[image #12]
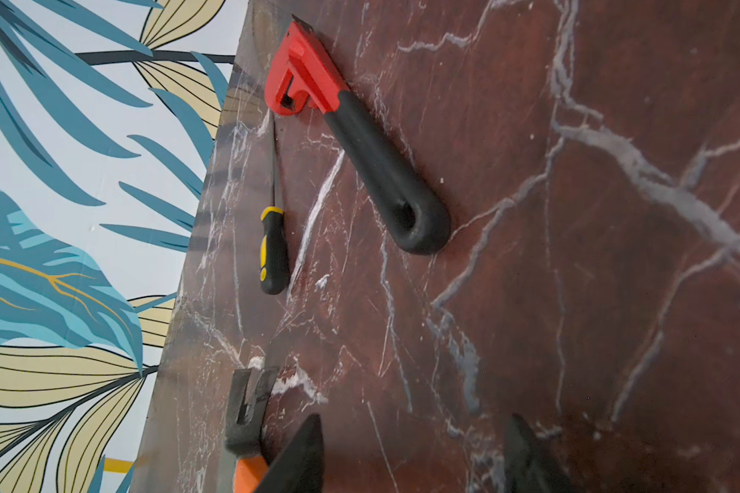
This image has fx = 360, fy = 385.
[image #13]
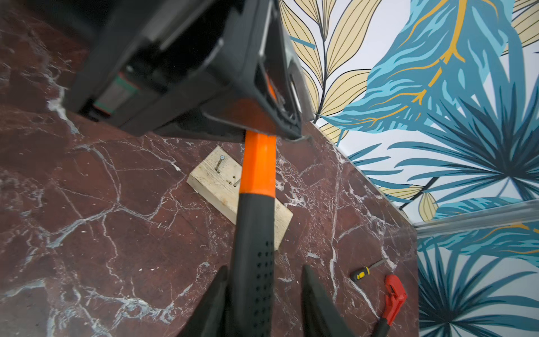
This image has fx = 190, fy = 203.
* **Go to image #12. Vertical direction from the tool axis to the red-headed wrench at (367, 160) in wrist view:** Up
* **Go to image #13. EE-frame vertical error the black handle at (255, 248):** 0.021 m up
